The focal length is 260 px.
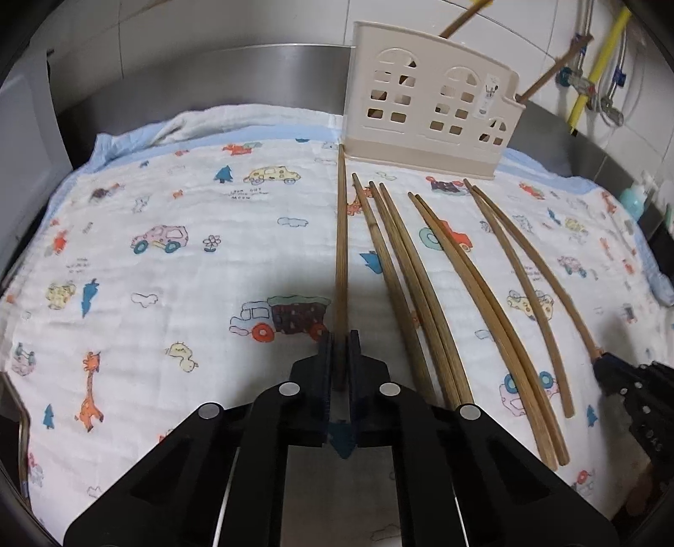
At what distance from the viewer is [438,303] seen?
0.148 m

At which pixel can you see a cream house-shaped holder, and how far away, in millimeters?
(430, 104), 194 millimeters

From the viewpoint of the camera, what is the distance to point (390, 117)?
0.210m

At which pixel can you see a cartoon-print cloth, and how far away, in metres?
(168, 261), 0.150 metres

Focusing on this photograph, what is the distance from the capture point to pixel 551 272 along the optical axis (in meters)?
0.174

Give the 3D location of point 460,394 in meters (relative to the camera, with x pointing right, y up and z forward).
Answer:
(0.063, -0.063, 0.113)

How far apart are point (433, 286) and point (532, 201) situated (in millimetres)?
236

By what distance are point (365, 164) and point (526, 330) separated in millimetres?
206

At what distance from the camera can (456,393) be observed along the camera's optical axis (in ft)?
0.373

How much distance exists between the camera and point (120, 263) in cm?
14.4

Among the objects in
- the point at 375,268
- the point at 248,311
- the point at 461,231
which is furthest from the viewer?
the point at 461,231

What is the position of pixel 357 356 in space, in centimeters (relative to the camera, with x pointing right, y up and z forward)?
(0.8, -3.3, 10.0)

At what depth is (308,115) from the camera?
282 millimetres

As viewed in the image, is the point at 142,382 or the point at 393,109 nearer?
the point at 142,382

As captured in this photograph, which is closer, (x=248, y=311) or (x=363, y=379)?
(x=363, y=379)

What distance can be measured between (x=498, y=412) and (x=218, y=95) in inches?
16.48

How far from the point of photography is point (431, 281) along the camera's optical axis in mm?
159

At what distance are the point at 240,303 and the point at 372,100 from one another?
203 millimetres

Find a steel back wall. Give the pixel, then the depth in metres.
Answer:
(210,79), 0.233 metres

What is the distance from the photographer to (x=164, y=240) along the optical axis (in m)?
0.161
